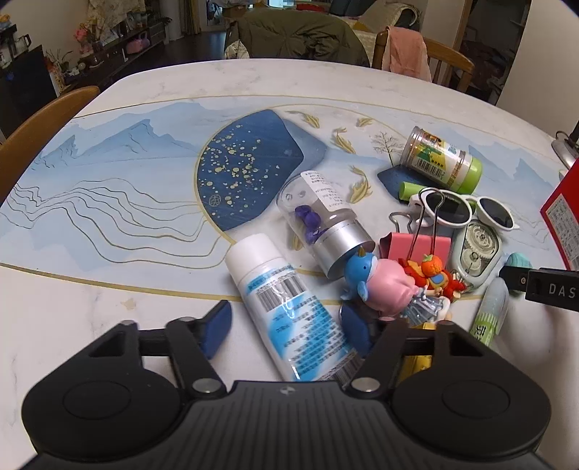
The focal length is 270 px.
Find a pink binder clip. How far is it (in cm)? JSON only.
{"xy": [415, 246], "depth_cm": 17.2}
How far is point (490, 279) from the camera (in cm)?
18.3
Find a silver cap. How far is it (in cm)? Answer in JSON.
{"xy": [342, 246], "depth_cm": 15.4}
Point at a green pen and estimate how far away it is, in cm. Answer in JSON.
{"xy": [490, 313], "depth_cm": 14.7}
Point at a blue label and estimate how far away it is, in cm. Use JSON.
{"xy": [290, 310], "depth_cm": 13.8}
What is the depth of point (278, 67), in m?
0.408
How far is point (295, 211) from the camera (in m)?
0.178
